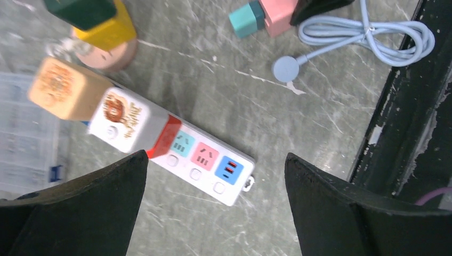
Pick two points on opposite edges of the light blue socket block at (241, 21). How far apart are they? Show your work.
Real span ≈ 3.3 cm
Opposite edges: (232, 26), (255, 16)
Span in pixels = √((255 − 232)² + (26 − 16)²) = 25 px
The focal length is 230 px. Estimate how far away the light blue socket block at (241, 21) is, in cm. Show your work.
Distance from the camera = focal length × real span ÷ span in pixels = 230 × 3.3 ÷ 25 = 30.4 cm
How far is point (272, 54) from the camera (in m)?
0.36
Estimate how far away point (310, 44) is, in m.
0.34
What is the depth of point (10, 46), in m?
0.43
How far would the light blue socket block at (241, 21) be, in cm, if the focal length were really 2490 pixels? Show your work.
Distance from the camera = focal length × real span ÷ span in pixels = 2490 × 3.3 ÷ 25 = 328.7 cm
